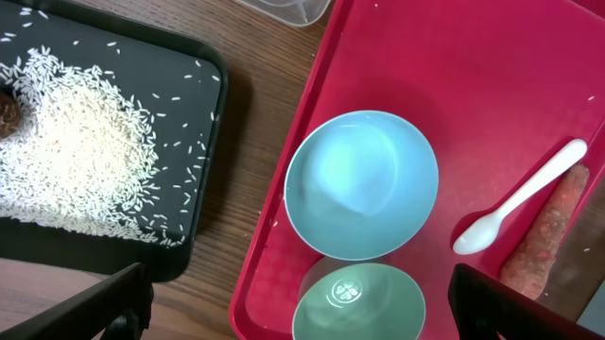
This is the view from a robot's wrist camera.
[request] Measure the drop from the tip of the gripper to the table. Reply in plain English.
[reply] I'd estimate 17.9 centimeters.
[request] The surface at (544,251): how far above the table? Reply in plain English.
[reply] Its height is 3.0 centimeters.
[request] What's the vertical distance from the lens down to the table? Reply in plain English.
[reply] It's 26.1 centimeters up.
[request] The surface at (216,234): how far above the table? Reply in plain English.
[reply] Its height is 0.0 centimeters.
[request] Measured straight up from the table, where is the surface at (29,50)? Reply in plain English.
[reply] Its height is 0.0 centimeters.
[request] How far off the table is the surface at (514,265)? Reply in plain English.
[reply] Its height is 2.2 centimeters.
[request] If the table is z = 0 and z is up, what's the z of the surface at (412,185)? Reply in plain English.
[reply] Its height is 2.6 centimeters.
